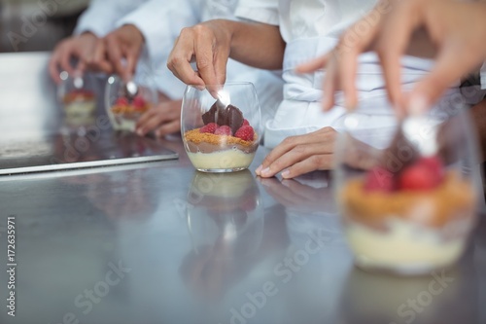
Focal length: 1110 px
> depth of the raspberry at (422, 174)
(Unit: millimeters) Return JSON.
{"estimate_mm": 616}
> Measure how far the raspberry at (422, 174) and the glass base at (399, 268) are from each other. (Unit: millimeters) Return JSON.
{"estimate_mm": 69}
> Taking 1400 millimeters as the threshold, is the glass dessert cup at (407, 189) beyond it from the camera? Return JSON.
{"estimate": false}
